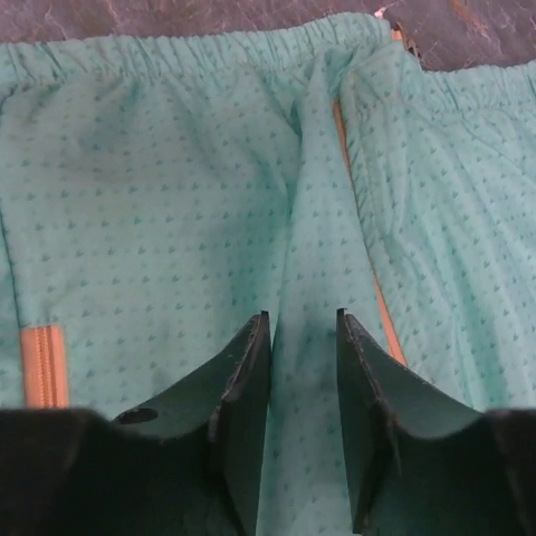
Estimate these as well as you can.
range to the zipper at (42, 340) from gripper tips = 3.1 inches
